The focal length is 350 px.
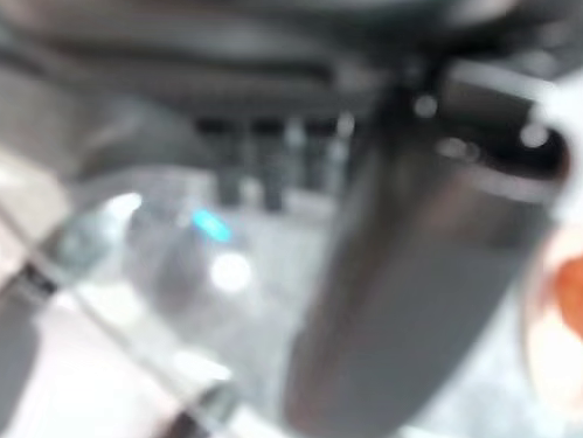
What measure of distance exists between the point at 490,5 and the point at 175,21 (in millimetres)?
40

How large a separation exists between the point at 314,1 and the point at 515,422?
0.368 meters

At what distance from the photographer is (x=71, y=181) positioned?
0.555ft

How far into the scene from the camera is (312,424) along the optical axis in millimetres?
88

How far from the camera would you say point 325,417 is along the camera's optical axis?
3.36 inches

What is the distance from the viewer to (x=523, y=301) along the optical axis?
0.943ft

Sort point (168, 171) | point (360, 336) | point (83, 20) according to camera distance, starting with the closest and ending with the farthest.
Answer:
point (83, 20)
point (360, 336)
point (168, 171)

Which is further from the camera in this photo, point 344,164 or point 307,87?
point 344,164

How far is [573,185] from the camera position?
4.9 centimetres

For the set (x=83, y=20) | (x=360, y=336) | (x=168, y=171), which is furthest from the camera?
(x=168, y=171)

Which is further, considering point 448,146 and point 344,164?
point 344,164

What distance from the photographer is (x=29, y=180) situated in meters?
0.172

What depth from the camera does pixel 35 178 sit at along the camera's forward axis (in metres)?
0.171

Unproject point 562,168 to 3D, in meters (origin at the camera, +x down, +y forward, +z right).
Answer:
(-0.007, 0.050, 0.039)

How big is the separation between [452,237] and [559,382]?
1.232ft

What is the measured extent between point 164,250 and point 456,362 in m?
0.175

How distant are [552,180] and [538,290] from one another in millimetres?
302

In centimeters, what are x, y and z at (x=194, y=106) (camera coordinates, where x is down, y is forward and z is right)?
(-2.1, 6.7, -1.8)

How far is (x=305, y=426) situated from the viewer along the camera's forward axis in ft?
0.294

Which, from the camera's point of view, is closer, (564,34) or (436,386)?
(564,34)

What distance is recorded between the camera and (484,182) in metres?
0.047

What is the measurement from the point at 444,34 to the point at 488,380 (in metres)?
0.310

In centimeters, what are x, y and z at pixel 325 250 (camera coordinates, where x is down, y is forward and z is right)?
(0.7, 7.4, 0.7)
